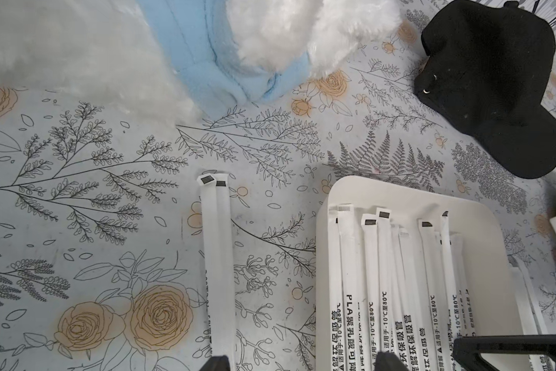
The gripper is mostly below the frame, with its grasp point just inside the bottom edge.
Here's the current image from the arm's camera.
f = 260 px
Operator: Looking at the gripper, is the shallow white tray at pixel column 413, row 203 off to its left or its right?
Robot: I'm going with right.
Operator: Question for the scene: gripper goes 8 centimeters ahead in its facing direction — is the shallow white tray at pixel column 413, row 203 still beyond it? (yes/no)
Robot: Yes.
